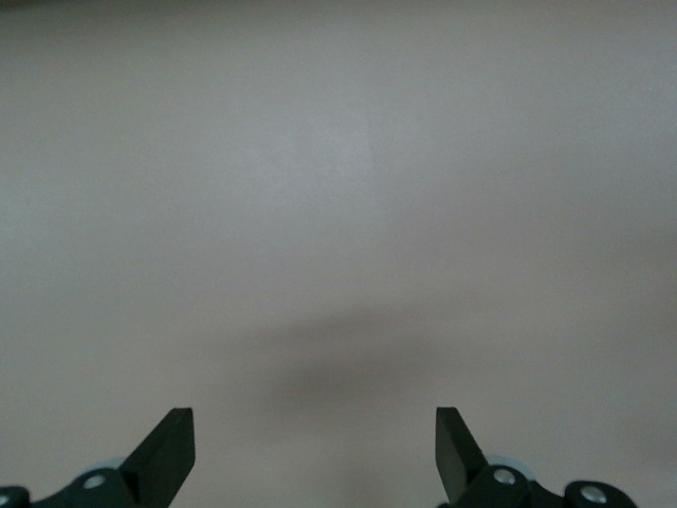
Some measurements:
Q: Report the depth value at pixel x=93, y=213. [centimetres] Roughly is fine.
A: 59 cm
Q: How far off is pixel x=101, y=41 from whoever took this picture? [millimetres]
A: 568 mm
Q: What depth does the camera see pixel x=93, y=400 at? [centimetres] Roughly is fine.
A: 62 cm
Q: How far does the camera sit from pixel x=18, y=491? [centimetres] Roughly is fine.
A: 10 cm
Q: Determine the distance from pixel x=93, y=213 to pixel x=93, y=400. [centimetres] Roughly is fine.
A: 28 cm
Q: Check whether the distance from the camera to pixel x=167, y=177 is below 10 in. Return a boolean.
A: False
